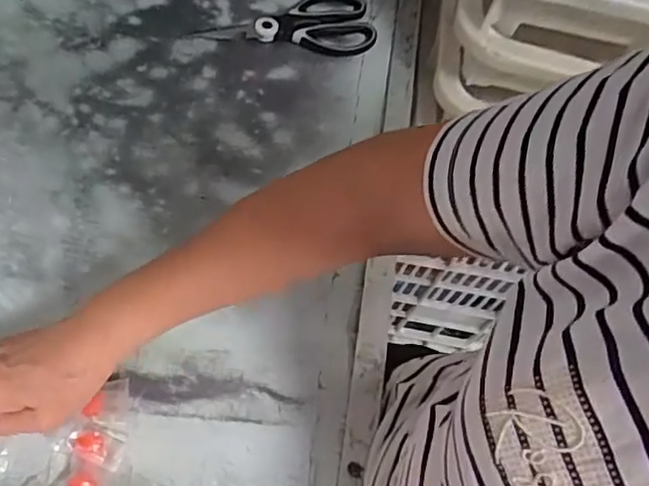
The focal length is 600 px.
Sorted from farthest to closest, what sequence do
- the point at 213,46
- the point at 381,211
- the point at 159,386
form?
the point at 213,46 → the point at 159,386 → the point at 381,211

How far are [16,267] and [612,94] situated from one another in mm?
421

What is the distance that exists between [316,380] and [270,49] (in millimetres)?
355

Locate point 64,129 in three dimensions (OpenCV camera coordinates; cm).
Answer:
(-24.8, -10.9, 54.5)

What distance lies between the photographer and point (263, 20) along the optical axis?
2.128 feet

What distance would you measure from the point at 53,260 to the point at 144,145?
0.480 feet

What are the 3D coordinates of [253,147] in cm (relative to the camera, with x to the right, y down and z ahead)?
(-7.2, -8.9, 57.8)

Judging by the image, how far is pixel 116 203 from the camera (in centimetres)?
51.3

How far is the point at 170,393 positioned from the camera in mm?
435

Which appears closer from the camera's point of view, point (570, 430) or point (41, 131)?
point (570, 430)

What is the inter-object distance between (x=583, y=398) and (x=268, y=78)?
18.15 inches

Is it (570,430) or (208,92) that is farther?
(208,92)

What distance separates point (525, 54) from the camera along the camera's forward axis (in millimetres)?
575

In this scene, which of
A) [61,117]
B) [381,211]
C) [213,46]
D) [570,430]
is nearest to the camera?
[570,430]

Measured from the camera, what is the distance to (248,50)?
2.083 ft

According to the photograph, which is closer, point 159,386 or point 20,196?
point 159,386

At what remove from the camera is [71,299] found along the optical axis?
1.502ft

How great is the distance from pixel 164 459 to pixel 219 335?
0.106 m

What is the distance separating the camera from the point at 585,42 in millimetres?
582

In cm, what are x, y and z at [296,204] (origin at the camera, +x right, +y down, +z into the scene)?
(-2.1, -2.3, 38.1)

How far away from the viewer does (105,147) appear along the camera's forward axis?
1.792 feet

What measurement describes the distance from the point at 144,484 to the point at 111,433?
0.145 feet

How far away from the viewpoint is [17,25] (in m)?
0.596
